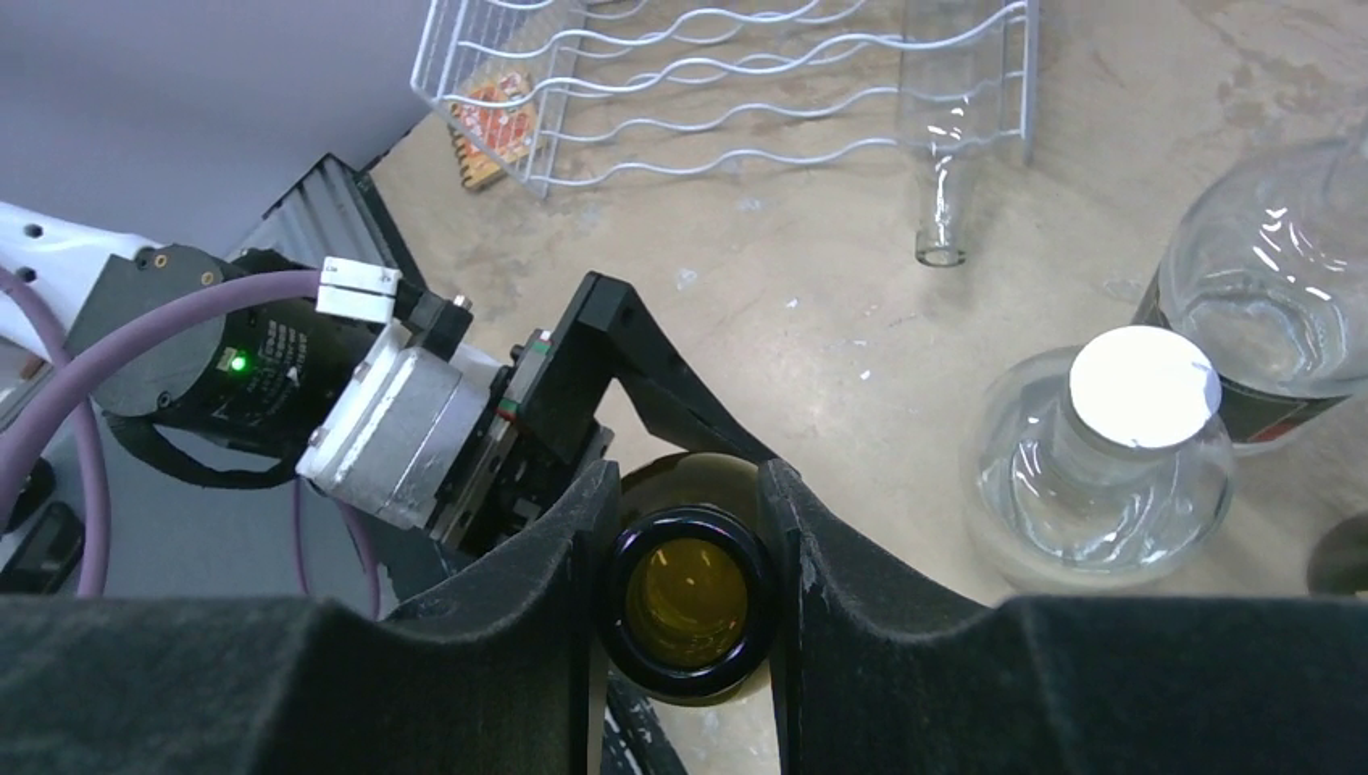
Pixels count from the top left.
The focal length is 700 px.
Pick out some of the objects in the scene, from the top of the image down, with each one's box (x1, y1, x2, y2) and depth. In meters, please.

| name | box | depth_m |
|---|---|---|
| white wire rack | [411, 0, 1039, 197] | 0.569 |
| clear glass bottle | [897, 0, 1005, 268] | 0.463 |
| large clear bottle | [1134, 123, 1368, 455] | 0.244 |
| clear bottle with white cap | [963, 326, 1234, 591] | 0.186 |
| dark brown bottle | [600, 454, 779, 706] | 0.111 |

